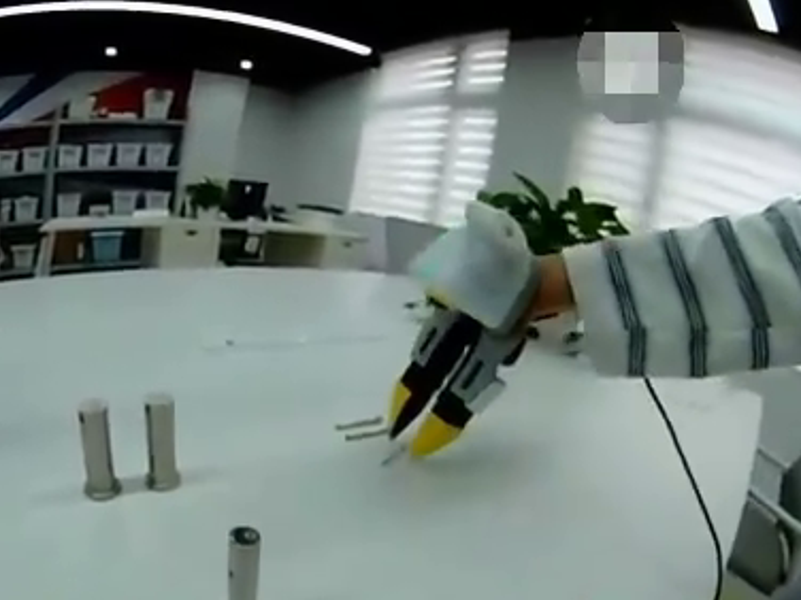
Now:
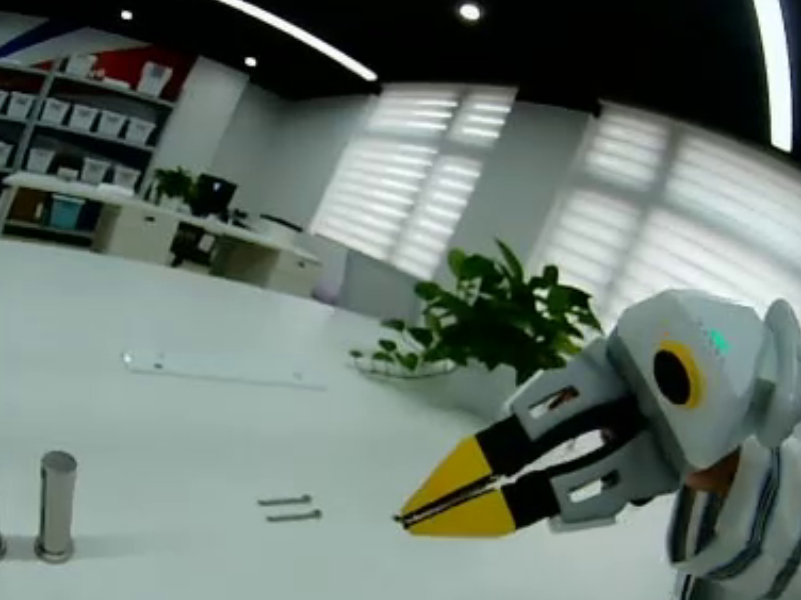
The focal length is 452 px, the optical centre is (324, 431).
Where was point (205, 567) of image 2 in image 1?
[295, 479]
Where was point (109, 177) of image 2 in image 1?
[141, 204]
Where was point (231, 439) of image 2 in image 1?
[304, 387]
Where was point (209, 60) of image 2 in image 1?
[206, 73]
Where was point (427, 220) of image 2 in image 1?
[458, 175]
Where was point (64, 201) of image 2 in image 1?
[103, 236]
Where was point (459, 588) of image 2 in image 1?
[529, 479]
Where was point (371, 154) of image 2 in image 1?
[388, 124]
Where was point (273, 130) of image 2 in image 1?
[287, 124]
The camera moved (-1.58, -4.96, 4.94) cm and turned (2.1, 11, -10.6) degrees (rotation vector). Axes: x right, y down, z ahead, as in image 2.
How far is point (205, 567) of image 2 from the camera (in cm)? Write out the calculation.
Match in image 1: (295, 479)
Lens distortion: too large to triangulate
Depth by eye ≈ 27.4 cm
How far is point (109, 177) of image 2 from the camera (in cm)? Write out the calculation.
Match in image 1: (141, 204)
Lens distortion: too large to triangulate
Depth by eye ≈ 384.8 cm
